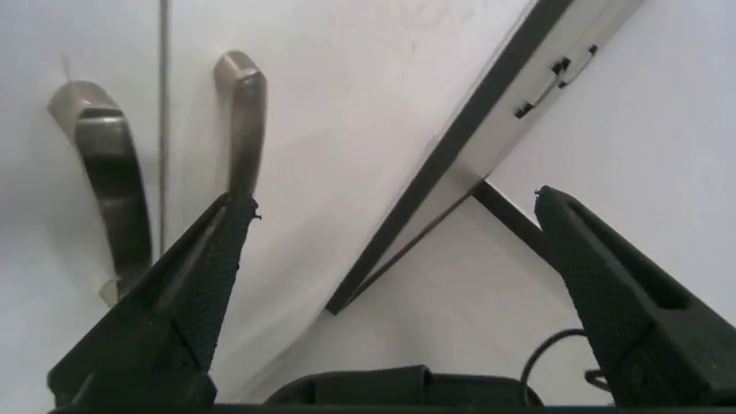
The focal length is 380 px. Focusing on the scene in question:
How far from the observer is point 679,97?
74.2cm

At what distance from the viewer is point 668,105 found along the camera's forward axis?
76.0cm

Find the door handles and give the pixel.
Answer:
(239, 115)

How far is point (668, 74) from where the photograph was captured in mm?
730

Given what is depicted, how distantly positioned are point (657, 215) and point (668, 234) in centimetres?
5.2

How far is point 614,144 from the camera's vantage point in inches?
33.67

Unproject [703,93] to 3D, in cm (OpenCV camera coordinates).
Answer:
(66.9, -23.0, 72.5)

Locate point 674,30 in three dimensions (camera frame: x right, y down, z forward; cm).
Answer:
(59.5, -34.6, 70.5)

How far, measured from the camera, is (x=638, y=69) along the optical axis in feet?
2.499

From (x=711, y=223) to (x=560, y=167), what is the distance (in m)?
0.336

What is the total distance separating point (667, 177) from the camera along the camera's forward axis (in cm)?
82.3

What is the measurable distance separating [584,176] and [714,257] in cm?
33.7

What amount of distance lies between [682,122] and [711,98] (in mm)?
60

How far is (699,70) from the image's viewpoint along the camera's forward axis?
70.9cm

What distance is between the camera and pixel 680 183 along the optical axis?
2.684 feet
